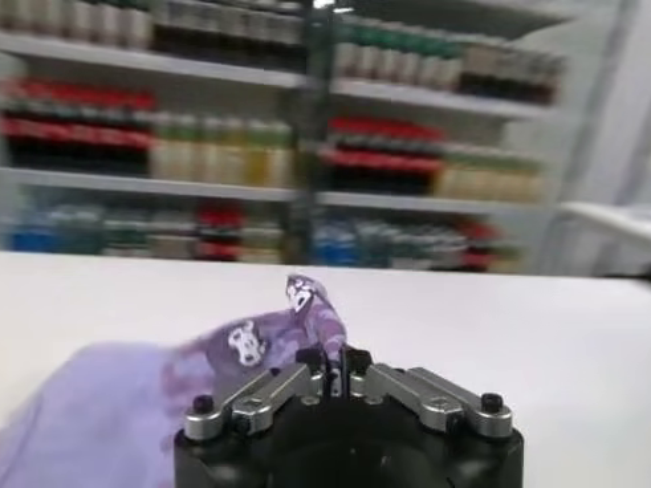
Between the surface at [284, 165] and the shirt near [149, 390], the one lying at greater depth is the surface at [284, 165].
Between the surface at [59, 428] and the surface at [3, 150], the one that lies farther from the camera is the surface at [3, 150].
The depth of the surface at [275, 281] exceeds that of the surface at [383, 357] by 5.3 in.
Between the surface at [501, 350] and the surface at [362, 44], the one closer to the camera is the surface at [501, 350].
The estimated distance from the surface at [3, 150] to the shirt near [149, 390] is 48.8 in.
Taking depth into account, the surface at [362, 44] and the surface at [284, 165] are 17.8 in apart.
